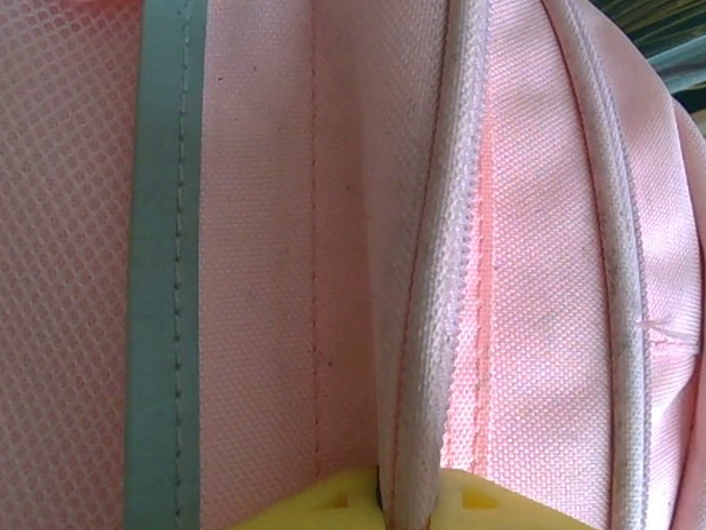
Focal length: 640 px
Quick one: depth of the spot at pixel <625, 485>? Around 11.5 cm
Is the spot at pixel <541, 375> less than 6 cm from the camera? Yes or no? No
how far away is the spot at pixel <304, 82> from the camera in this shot Around 11.2 cm
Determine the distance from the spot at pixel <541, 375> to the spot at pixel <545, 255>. Around 2.3 cm
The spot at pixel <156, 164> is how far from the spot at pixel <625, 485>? Around 10.3 cm
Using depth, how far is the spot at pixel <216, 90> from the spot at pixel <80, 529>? Around 7.6 cm
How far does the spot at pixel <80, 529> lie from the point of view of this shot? Around 10.2 cm
